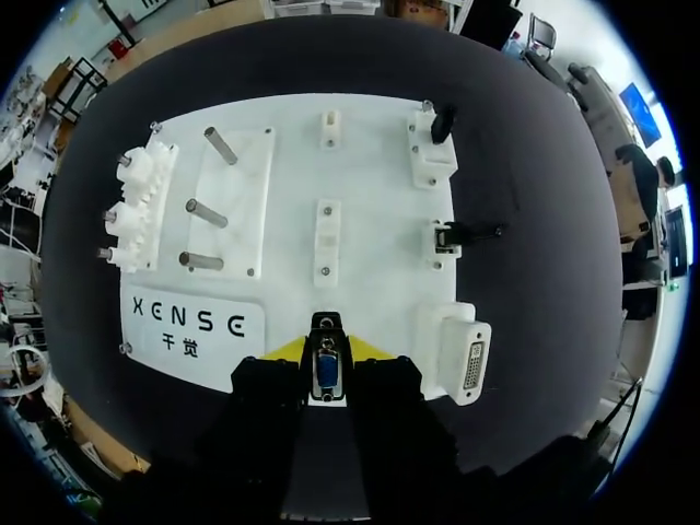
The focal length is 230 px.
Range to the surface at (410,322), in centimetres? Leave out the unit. 15.1
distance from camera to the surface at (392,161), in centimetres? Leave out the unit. 16.2
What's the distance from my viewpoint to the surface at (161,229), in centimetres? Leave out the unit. 15.6
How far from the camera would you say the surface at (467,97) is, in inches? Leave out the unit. 7.2
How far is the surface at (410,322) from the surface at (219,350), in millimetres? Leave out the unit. 141
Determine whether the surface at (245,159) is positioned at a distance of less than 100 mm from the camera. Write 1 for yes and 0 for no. 0
